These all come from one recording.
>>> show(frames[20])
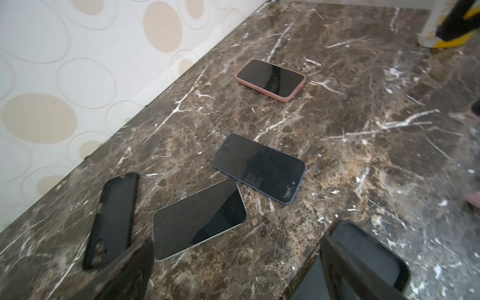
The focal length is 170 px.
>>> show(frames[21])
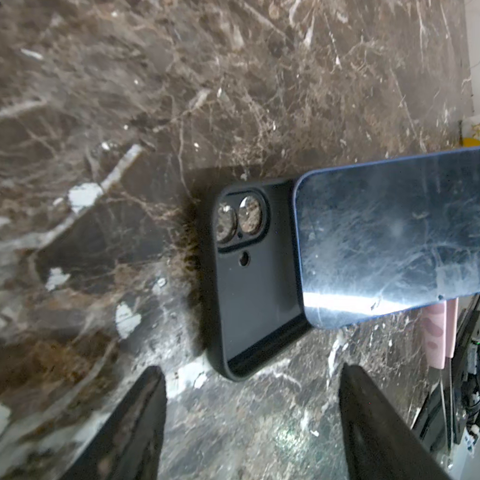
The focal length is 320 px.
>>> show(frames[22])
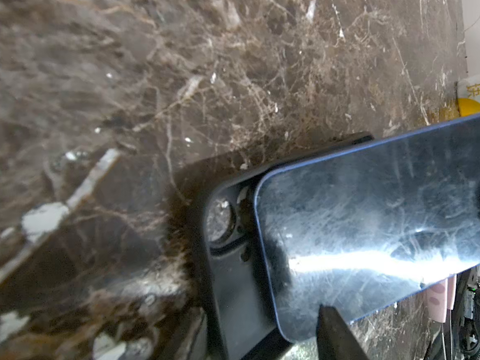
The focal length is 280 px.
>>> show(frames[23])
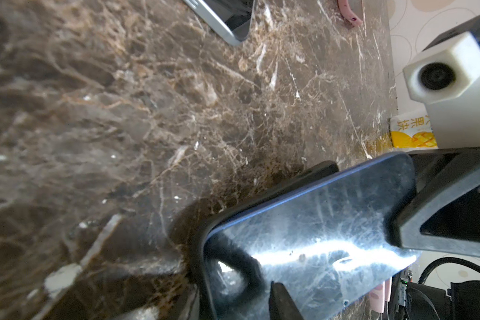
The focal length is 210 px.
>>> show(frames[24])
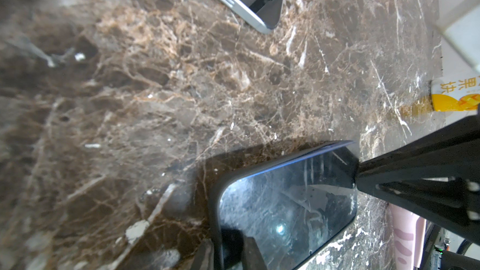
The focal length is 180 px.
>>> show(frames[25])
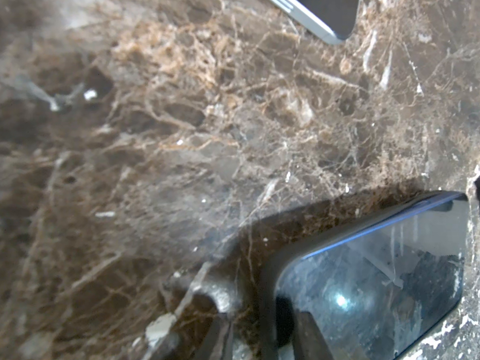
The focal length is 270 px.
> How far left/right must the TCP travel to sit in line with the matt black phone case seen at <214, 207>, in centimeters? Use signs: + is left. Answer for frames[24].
0.6
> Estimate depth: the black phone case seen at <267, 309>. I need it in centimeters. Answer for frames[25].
9.5
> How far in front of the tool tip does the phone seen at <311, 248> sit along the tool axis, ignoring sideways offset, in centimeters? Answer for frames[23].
2.3
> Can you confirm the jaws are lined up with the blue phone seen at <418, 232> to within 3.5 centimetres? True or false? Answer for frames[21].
False
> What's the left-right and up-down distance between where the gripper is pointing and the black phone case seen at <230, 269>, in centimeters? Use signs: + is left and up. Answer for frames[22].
[1.1, 0.7]
